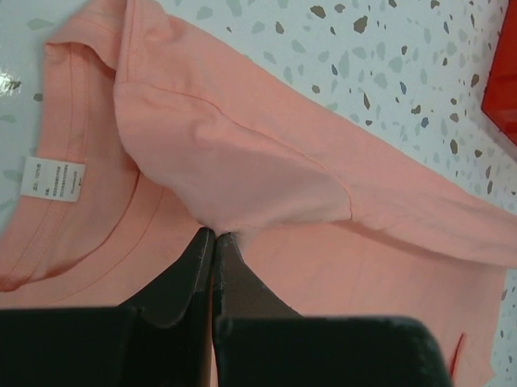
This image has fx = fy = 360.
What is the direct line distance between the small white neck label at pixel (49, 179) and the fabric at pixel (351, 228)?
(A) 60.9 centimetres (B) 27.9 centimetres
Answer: (B)
